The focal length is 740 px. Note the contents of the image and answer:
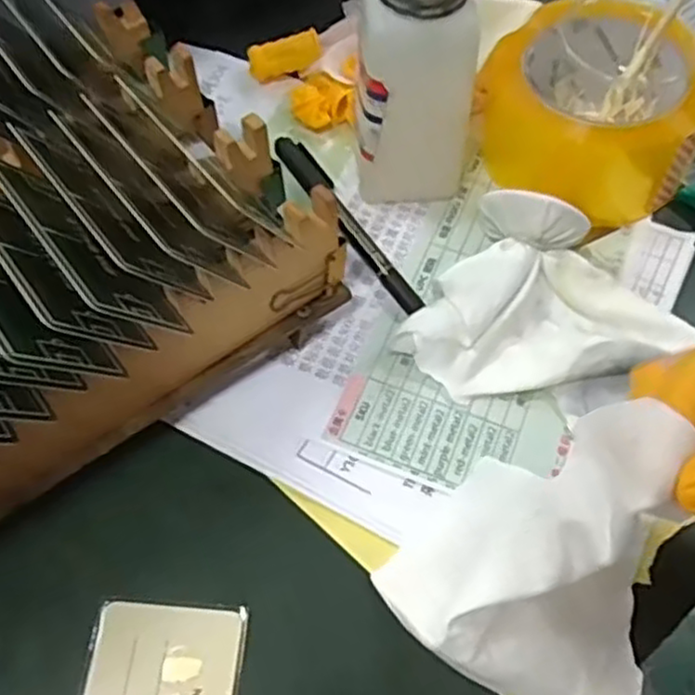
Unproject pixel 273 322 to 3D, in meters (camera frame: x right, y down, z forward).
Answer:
(-0.032, -0.011, 0.320)

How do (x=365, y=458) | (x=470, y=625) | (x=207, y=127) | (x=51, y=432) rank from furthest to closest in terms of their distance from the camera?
(x=207, y=127), (x=365, y=458), (x=51, y=432), (x=470, y=625)

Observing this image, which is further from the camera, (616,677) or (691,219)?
(691,219)

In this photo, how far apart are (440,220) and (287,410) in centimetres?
13.4

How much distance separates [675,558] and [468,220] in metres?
0.19

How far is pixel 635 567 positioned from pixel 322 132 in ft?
0.90

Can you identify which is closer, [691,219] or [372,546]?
[372,546]

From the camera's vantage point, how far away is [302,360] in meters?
0.34

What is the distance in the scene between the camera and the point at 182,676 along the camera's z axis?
0.27m

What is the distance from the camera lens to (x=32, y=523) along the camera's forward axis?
0.984ft

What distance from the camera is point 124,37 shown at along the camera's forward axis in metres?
0.36

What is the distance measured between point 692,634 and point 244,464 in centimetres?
88.5

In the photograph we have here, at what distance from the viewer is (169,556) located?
297mm

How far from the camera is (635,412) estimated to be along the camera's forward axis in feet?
0.77

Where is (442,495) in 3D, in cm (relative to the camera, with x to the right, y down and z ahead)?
(4.0, 6.2, 30.7)

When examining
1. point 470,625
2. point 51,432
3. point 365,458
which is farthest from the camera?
point 365,458

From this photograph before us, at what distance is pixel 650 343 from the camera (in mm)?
322

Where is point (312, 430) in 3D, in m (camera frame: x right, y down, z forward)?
(-0.015, 0.036, 0.321)

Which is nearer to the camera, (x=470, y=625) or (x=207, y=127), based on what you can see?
(x=470, y=625)

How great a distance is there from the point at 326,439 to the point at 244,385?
1.81 inches

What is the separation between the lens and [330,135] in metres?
0.41

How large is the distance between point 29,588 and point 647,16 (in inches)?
15.29

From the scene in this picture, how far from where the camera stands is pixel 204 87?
43.2 cm
